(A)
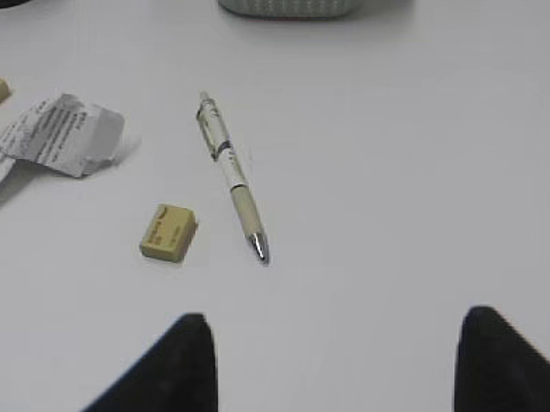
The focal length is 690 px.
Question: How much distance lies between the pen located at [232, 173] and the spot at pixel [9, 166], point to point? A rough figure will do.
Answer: 5 inches

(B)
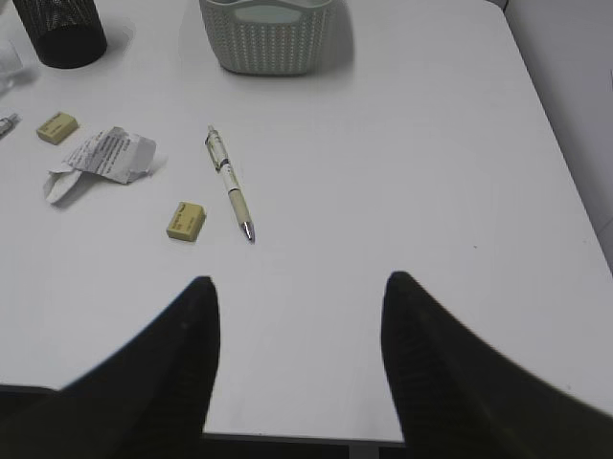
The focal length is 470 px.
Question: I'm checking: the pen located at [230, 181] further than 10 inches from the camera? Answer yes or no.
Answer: Yes

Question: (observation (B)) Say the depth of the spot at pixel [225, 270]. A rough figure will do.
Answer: 15 inches

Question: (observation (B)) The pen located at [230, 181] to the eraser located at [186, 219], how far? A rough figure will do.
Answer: 2 inches

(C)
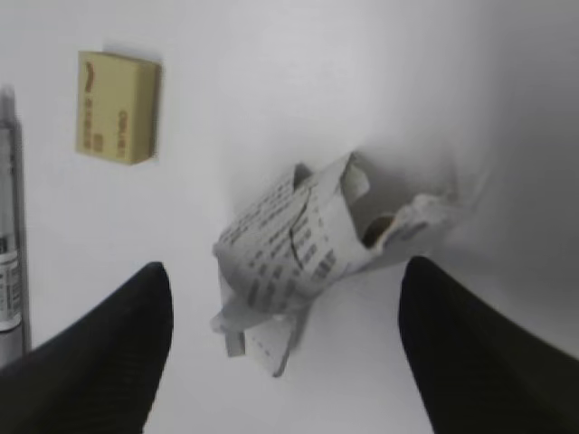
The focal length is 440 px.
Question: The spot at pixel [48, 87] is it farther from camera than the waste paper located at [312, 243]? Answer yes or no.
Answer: Yes

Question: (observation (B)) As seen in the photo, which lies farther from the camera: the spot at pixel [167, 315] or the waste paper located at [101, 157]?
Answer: The waste paper located at [101, 157]

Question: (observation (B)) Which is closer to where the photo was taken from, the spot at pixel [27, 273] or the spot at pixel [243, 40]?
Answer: The spot at pixel [27, 273]

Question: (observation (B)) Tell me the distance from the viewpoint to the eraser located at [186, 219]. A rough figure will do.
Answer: 16 inches

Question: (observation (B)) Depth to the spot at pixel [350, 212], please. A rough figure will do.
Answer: 17 inches

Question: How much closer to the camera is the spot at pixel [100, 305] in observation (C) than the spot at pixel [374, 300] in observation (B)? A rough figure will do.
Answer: 11 inches

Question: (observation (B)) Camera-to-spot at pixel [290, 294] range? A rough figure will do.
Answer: 15 inches

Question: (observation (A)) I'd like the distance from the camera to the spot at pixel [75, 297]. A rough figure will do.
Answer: 16 inches

